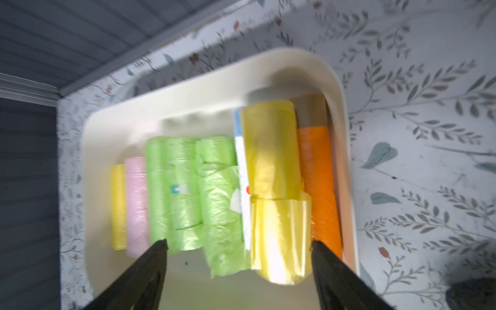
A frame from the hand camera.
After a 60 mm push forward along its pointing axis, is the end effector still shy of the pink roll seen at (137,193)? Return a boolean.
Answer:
True
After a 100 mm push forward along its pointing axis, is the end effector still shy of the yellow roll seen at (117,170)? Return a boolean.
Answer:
True
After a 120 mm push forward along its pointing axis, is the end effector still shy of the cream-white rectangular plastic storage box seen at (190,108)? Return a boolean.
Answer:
True
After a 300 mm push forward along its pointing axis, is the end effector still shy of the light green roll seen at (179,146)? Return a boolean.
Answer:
False
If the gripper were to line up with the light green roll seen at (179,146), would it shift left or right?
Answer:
Left
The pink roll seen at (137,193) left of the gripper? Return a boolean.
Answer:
True
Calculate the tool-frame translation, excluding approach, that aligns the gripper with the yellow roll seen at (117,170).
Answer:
203 mm to the left and 65 mm down
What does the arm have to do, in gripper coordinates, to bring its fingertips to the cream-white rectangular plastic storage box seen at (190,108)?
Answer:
70 mm to the left, 32 mm up and 173 mm forward
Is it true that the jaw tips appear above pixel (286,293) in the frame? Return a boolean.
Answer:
True
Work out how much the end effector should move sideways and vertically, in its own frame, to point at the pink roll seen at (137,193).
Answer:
155 mm to the left and 78 mm down
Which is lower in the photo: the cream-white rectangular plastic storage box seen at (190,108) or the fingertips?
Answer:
The fingertips
